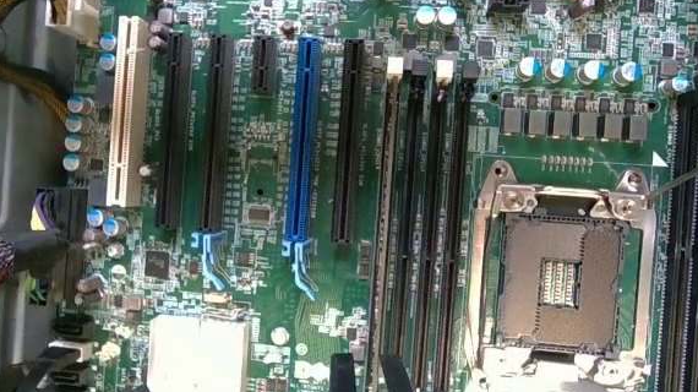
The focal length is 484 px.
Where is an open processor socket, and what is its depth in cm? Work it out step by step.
Pixel: (556, 274)
Endpoints: (468, 282), (651, 293)
Size in the image = √((651 − 468)² + (293 − 282)²) = 183 px
Actual size ≈ 7.8 cm
Distance = focal length × actual size ÷ size in the image = 484 × 7.8 ÷ 183 = 20.6 cm
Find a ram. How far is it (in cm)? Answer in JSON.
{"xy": [380, 256], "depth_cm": 21.6}
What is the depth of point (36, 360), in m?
0.213
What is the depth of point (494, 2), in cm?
20.4
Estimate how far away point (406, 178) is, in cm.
21.6
